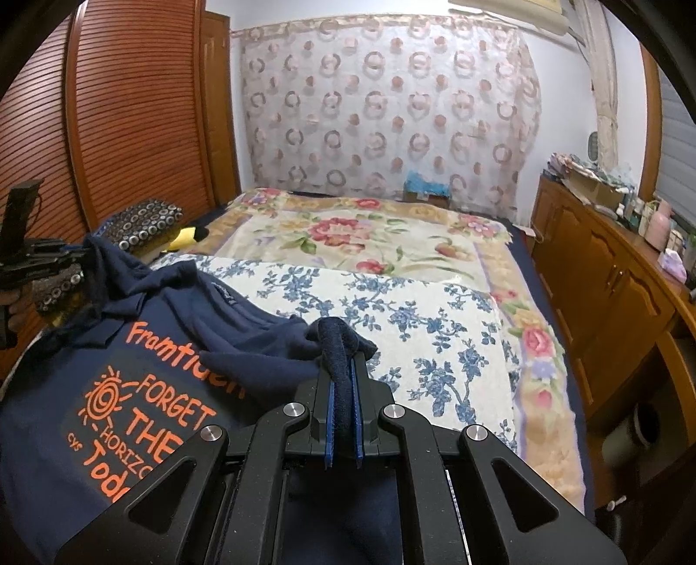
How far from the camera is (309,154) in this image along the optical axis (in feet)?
6.268

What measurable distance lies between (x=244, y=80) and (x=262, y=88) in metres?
0.207

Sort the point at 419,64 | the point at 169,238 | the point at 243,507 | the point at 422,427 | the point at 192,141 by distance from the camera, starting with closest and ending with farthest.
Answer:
the point at 243,507, the point at 422,427, the point at 169,238, the point at 192,141, the point at 419,64

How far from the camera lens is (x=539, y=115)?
46.62 inches

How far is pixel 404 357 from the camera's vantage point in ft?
0.786

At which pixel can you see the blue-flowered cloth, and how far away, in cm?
(392, 313), 28.7 cm

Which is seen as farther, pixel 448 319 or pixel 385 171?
pixel 385 171

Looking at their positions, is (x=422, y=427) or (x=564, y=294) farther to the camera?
(x=564, y=294)

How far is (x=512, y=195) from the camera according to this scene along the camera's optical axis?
1.583m

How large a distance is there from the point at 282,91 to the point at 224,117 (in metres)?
0.518

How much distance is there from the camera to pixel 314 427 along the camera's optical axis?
2.75 inches

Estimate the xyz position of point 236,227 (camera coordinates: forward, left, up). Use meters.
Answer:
(1.077, 0.443, 0.260)

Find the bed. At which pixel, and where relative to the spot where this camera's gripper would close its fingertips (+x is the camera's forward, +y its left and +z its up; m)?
(370, 235), offset (0.925, -0.121, 0.248)

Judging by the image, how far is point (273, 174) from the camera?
6.842 ft

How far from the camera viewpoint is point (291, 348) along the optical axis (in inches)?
6.49

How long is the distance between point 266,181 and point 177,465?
2378 mm

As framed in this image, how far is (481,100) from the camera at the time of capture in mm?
1294

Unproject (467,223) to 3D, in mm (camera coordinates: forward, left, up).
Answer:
(1145, -604, 306)

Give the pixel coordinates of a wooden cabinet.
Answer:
(600, 278)

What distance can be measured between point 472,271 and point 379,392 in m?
0.876
